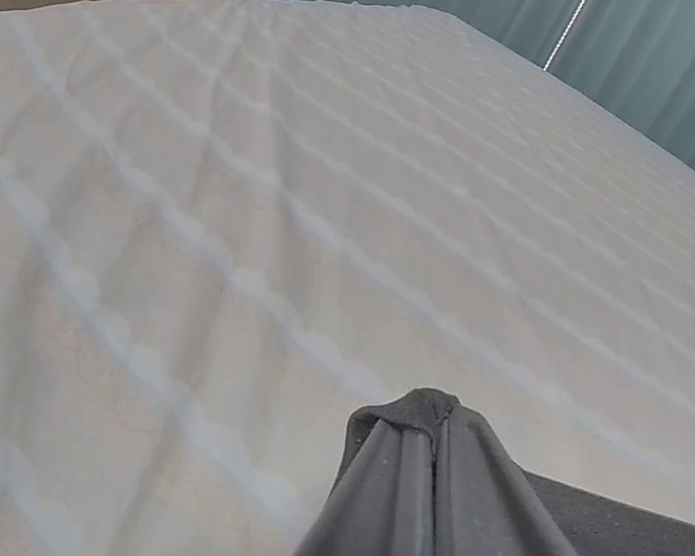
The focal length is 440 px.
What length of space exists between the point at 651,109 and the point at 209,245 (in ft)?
4.860

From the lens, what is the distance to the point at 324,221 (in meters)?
0.330

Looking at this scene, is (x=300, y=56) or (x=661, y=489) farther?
(x=300, y=56)

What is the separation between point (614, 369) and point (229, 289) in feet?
0.950

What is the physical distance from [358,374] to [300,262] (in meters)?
0.085

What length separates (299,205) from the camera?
33.3 cm

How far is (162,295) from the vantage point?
0.808 feet

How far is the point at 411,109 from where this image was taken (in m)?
0.518

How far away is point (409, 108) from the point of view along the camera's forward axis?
0.520 metres

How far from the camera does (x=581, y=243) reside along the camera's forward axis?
0.431 m

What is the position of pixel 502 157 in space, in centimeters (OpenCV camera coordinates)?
(19.1, -14.6, 51.4)

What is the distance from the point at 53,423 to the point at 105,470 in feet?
0.103

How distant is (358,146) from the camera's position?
0.420m

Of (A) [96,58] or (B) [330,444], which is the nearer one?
(B) [330,444]

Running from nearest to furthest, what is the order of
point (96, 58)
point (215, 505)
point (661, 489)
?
point (215, 505), point (661, 489), point (96, 58)

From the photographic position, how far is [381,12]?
848 millimetres

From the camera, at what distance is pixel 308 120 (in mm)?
422

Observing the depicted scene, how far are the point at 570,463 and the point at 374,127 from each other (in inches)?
14.34

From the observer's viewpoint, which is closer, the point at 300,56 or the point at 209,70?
the point at 209,70

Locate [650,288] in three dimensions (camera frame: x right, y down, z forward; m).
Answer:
(0.326, 0.024, 0.417)

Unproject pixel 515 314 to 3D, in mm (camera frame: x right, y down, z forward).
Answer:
(127, 31, 327)

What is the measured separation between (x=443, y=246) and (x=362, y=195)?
0.263 ft

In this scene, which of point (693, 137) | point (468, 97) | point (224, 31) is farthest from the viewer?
point (693, 137)
